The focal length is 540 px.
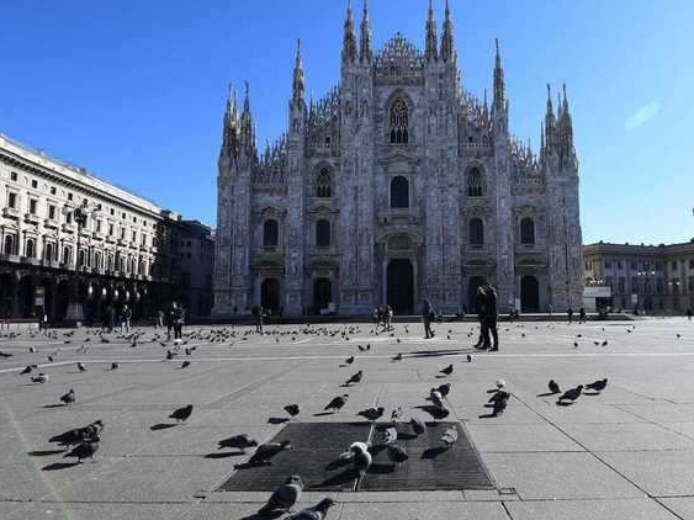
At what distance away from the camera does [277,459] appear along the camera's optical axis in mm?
3821

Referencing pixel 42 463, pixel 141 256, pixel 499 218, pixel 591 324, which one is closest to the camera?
pixel 42 463

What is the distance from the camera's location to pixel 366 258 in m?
43.7

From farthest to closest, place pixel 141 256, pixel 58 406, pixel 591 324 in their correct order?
1. pixel 141 256
2. pixel 591 324
3. pixel 58 406

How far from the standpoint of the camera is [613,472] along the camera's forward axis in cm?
333

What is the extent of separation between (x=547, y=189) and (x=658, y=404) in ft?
135

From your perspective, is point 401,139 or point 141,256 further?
point 141,256

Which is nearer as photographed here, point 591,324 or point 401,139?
point 591,324

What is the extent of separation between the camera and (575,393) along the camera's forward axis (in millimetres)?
5619

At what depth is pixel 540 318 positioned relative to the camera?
39053 millimetres

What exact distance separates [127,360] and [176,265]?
58.8 metres

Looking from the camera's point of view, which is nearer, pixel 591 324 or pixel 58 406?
pixel 58 406

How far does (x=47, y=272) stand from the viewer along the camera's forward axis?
4625 cm

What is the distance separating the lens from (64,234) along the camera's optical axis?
162ft

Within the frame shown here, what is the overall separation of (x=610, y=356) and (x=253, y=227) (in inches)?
1466

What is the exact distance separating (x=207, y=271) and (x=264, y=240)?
2953cm

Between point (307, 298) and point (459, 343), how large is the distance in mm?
28977

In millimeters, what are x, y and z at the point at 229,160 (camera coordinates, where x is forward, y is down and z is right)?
(45459, -8199, -9651)

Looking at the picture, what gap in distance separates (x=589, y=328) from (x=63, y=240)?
4393cm

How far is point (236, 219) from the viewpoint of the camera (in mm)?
44945

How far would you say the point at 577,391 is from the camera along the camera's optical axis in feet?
18.4

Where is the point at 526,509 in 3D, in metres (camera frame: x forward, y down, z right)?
(2.75, 1.30, 0.93)

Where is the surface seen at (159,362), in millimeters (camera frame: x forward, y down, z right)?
(11159, 2101, -3813)
